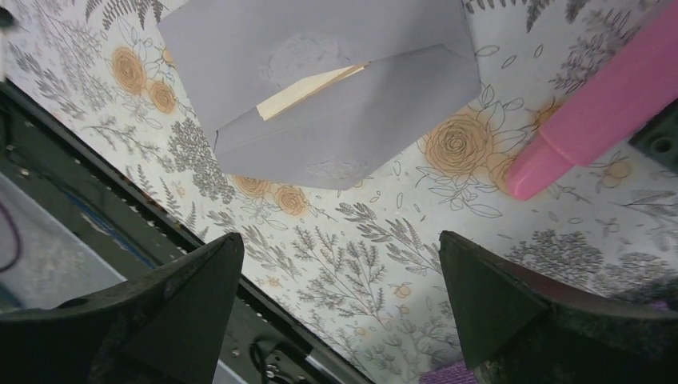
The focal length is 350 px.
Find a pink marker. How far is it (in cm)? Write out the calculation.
Pixel: (592, 128)
Edges: (583, 85), (629, 135)
Size in the image = sqrt((629 - 583)**2 + (135 - 85)**2) = 68 px
Real size ~ 3.2 cm
Depth = focal length * real size / size in the image = 350 * 3.2 / 68 = 16.5 cm
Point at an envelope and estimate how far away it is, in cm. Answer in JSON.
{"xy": [320, 56], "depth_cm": 23.2}
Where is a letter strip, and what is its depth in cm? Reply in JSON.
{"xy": [308, 88], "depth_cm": 24.5}
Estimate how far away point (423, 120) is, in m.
0.225
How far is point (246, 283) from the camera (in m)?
0.360
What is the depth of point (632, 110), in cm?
15.5
